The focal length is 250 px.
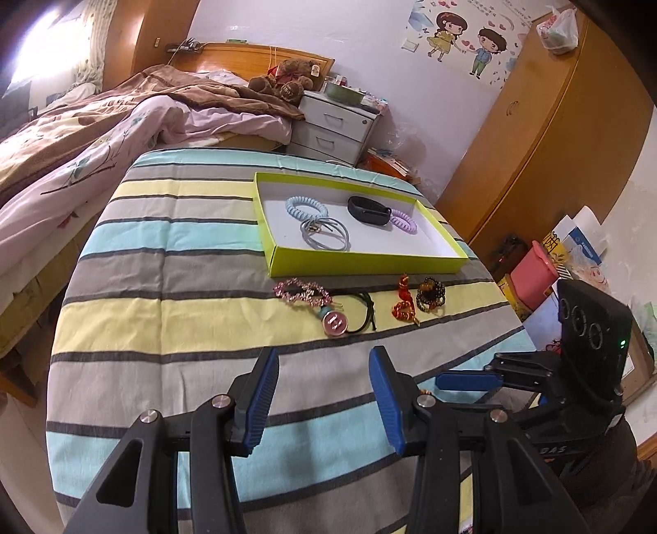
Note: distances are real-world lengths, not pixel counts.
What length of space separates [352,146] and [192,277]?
1.243 m

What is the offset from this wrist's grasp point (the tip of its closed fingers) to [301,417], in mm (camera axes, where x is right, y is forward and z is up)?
(-16, 20, -51)

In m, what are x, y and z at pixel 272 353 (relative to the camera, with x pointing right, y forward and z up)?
(-0.025, 0.113, -0.031)

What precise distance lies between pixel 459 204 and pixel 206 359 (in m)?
1.418

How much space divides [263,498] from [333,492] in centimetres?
4.4

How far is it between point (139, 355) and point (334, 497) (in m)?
0.157

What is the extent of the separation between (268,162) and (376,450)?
16.72 inches

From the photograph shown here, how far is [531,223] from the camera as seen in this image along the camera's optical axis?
80.2cm

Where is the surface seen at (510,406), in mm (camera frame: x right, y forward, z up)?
(213, 209, -137)

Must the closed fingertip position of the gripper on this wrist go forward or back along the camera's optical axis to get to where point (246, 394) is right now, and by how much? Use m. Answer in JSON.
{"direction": "back", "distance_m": 0.048}

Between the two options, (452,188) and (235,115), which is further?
(452,188)

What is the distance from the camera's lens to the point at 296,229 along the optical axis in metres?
0.281

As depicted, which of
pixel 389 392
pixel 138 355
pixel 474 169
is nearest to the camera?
pixel 389 392

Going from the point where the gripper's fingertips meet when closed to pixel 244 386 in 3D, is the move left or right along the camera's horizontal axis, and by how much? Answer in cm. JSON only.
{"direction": "left", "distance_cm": 3.1}

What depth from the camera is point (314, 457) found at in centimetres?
13.4

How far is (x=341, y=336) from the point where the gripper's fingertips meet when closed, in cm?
7.8

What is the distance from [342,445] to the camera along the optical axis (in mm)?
145

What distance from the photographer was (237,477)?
0.110 meters

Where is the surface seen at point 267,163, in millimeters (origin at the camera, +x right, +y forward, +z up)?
(-98, 381, 209)

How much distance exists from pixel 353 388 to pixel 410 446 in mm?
119

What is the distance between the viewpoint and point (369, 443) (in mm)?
151

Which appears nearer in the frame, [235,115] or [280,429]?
[280,429]

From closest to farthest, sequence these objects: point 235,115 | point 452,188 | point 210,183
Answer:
1. point 210,183
2. point 235,115
3. point 452,188

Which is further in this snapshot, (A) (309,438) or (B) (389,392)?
(A) (309,438)

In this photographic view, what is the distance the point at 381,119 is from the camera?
1358mm

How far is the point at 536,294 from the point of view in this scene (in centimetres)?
75.6

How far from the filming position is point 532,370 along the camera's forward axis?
6.06 inches
